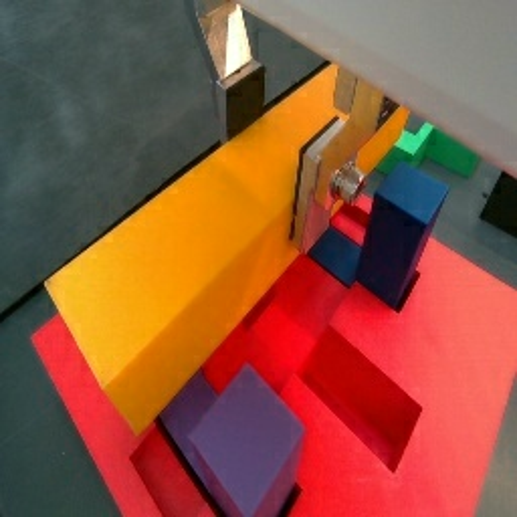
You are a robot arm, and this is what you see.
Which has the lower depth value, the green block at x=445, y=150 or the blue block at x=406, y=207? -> the blue block
